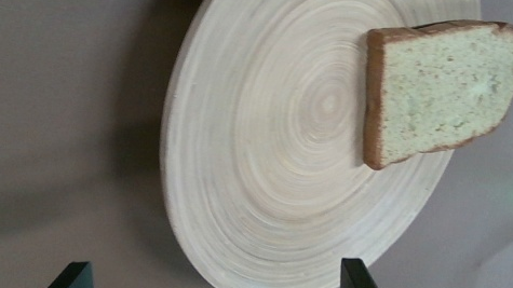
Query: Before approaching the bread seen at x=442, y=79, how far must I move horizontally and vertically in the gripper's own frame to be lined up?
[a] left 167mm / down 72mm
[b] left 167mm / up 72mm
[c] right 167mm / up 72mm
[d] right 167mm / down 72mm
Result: [c]
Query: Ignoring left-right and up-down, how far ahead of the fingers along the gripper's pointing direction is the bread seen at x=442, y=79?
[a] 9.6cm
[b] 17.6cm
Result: [b]
